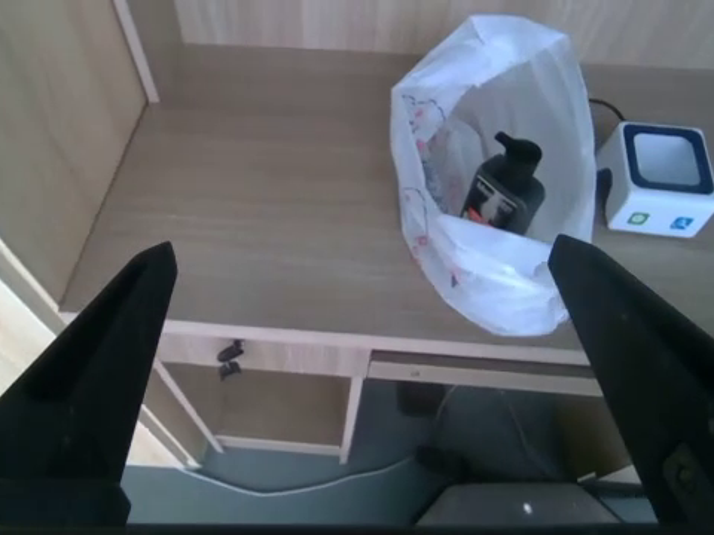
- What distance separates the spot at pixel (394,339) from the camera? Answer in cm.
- Estimated at 49.0 cm.
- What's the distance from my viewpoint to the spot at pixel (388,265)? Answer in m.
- It's about 0.539 m away.
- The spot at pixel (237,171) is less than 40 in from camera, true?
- yes
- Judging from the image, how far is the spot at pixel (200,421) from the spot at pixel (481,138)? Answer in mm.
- I get 677 mm.
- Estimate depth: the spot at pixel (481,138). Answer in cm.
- 62.0 cm or so.
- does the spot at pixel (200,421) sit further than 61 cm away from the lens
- yes
